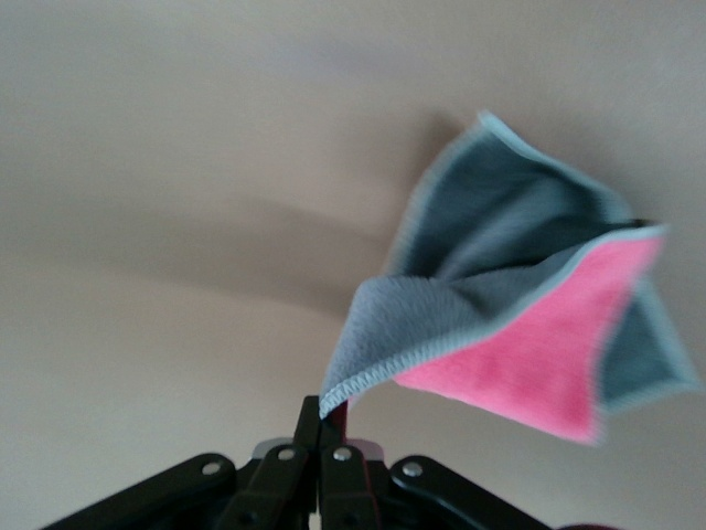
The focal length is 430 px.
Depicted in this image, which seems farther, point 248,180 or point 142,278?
point 142,278

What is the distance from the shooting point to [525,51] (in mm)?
195

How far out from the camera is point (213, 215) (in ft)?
0.799

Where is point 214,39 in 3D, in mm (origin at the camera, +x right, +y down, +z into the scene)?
(-68, -109, 204)

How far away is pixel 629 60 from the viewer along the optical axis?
0.632 feet

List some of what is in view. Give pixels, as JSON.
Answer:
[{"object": "towel", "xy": [517, 320]}]

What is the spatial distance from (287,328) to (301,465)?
0.163 m

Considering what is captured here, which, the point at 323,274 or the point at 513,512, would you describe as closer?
the point at 513,512

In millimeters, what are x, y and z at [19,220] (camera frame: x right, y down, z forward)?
(-203, -28, 255)

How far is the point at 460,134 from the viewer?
21.3 centimetres

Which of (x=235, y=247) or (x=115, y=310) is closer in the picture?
(x=235, y=247)

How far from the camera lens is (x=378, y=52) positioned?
20.0 cm

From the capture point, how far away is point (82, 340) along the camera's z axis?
0.292m

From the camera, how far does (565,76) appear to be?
19.8 centimetres

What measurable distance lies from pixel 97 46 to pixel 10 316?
19.5cm

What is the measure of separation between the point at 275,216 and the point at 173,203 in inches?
2.32

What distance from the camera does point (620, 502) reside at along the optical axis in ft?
1.033

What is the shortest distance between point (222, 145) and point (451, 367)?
0.171 m
